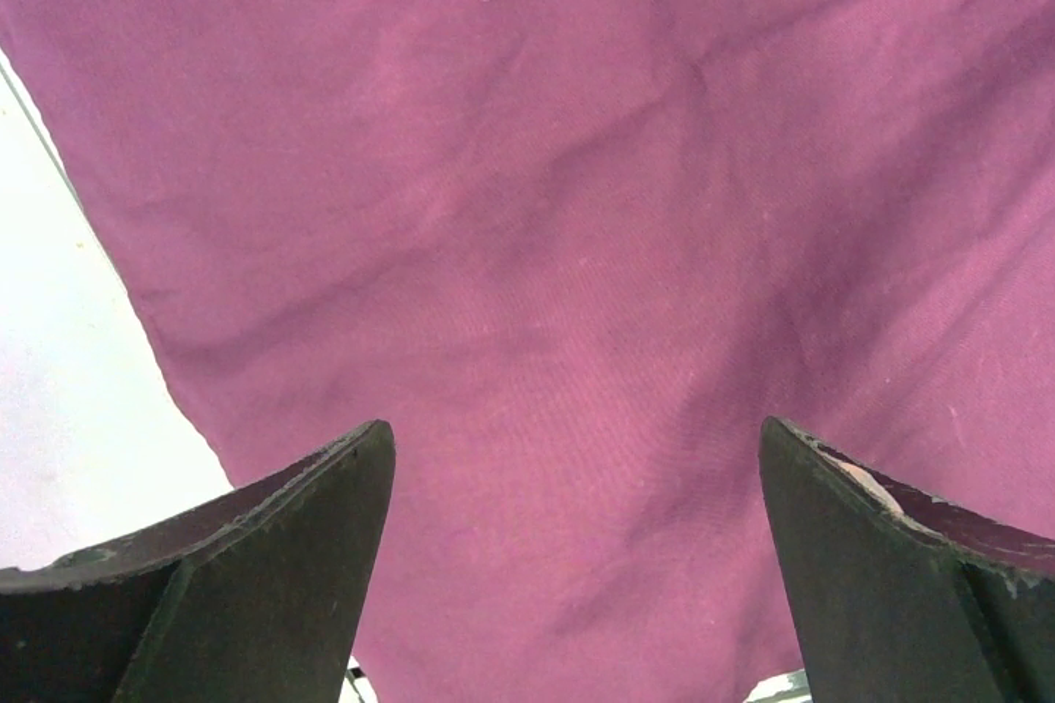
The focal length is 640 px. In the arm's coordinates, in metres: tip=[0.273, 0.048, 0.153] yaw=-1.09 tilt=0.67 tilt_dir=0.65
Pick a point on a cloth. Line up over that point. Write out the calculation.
Cloth: at (569, 233)
Spot straight below the gripper: (618, 324)
Gap right in the image ≈ -0.022 m
Gap up in the image ≈ 0.041 m
Image right, in the arm's axes = (cos(yaw), sin(yaw)) = (cos(-1.09), sin(-1.09)) = (0.462, -0.887)
Image up, in the arm's axes = (-sin(yaw), cos(yaw)) = (0.887, 0.462)
Move = gap right × image right + gap up × image up = -0.022 × (0.462, -0.887) + 0.041 × (0.887, 0.462) = (0.026, 0.038) m
New position = tip + move = (0.273, 0.048) + (0.026, 0.038) = (0.299, 0.086) m
Length of the move = √(0.026² + 0.038²) = 0.046 m
Already lined up (within 0.02 m)? 0.046 ≥ 0.02, so no
